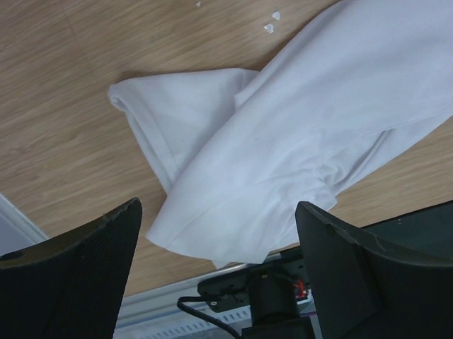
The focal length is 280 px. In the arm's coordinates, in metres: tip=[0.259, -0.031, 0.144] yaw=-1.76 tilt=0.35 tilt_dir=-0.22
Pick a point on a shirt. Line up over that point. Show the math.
Shirt: pixel (297, 120)
Going straight down, the gripper lands at: (220, 126)
Error right in the picture ≈ 0.067 m
Error up in the picture ≈ 0.008 m
Picture right, in the arm's axes = (cos(yaw), sin(yaw)) = (cos(-1.76), sin(-1.76)) = (-0.188, -0.982)
Picture up, in the arm's axes = (-sin(yaw), cos(yaw)) = (0.982, -0.188)
Move = error right × picture right + error up × picture up = 0.067 × (-0.188, -0.982) + 0.008 × (0.982, -0.188) = (-0.005, -0.067) m
Goal = tip + move = (0.259, -0.031) + (-0.005, -0.067) = (0.254, -0.098) m
Distance to move = √((-0.005)² + (-0.067)²) = 0.067 m
Lined up already (within 0.02 m)? 0.067 ≥ 0.02, so no
